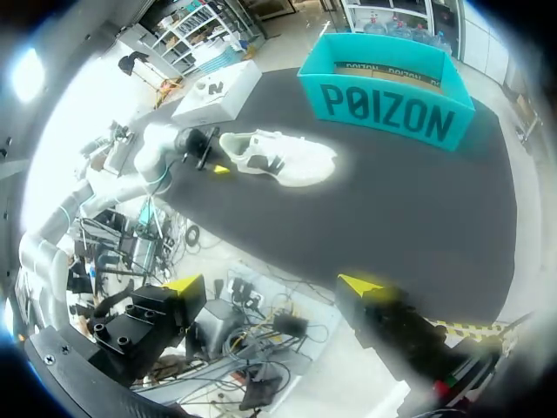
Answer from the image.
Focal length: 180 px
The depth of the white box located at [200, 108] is 58.8 cm.
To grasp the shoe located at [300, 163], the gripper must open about 9.9 cm.
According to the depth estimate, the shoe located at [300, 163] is 36.5 cm from the camera.
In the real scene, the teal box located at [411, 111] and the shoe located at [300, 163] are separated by 27.9 cm, point to point.
